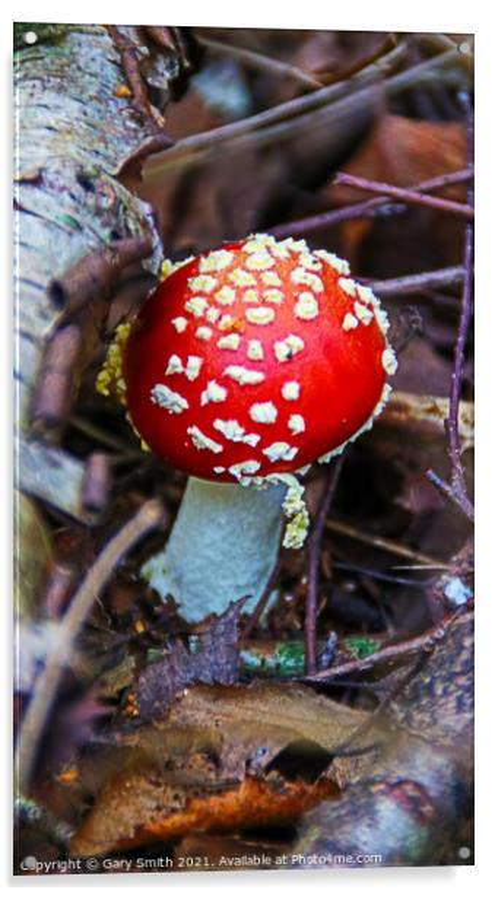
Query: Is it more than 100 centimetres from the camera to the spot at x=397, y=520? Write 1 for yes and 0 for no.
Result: 0
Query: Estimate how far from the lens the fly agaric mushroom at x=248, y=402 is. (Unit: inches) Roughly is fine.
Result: Approximately 17 inches.
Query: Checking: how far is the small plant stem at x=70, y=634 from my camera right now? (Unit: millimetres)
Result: Approximately 454 millimetres.
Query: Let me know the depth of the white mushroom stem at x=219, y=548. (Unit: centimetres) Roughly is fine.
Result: Approximately 49 centimetres.
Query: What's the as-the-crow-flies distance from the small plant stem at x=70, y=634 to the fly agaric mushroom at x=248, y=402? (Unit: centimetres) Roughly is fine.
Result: Approximately 8 centimetres.
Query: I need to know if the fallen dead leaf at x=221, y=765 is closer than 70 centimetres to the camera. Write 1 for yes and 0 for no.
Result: 1
